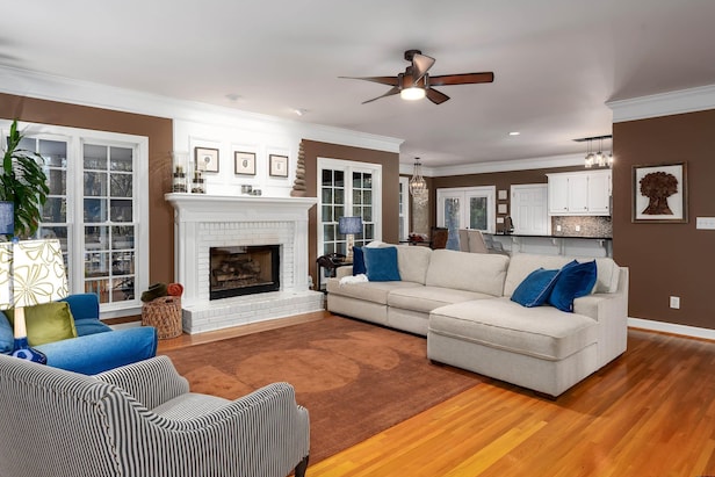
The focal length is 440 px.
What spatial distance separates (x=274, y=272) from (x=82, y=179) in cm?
263

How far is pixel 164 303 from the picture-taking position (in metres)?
4.71

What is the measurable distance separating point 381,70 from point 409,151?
484 cm

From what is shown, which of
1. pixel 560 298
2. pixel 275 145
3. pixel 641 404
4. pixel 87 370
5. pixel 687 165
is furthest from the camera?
pixel 275 145

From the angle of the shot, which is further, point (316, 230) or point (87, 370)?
point (316, 230)

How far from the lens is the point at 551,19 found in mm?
3067

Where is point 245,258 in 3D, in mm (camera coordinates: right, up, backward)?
(-1554, -274, -6111)

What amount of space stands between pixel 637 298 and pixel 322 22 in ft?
15.6

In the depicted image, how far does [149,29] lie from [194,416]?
280 cm

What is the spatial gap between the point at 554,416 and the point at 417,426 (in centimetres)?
92

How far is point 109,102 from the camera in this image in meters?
4.68

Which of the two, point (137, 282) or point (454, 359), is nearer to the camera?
point (454, 359)

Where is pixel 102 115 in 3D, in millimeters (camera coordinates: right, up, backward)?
(-2699, 1303, -4658)

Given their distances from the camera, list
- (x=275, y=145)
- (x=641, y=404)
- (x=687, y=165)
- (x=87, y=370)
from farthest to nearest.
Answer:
(x=275, y=145)
(x=687, y=165)
(x=641, y=404)
(x=87, y=370)

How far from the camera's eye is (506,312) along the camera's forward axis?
3.53 metres

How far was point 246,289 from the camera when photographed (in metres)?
5.98

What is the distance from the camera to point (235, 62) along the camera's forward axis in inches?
154

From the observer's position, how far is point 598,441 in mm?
2554

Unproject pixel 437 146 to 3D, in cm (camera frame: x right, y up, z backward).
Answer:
(149, 172, -831)

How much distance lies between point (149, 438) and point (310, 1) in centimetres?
263

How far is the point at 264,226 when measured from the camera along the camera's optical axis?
19.6 ft

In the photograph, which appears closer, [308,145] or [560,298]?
[560,298]

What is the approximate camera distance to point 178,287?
4820 millimetres
